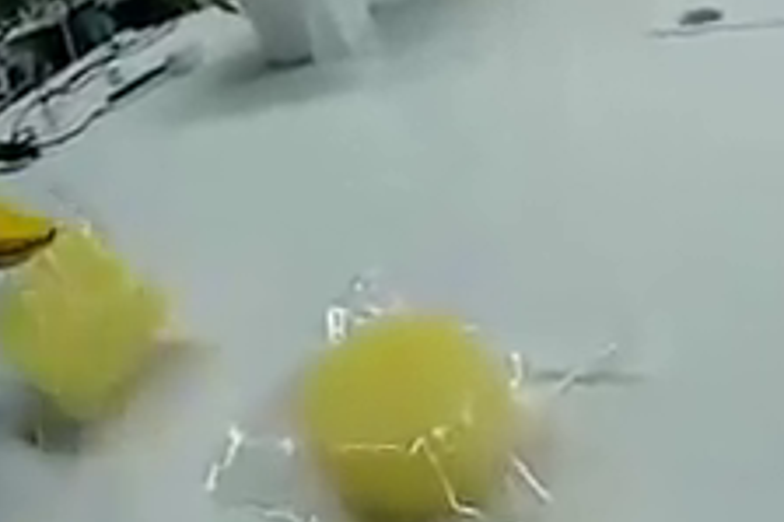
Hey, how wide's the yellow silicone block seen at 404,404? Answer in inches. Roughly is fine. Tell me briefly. The yellow silicone block seen at 404,404 measures 3in across.
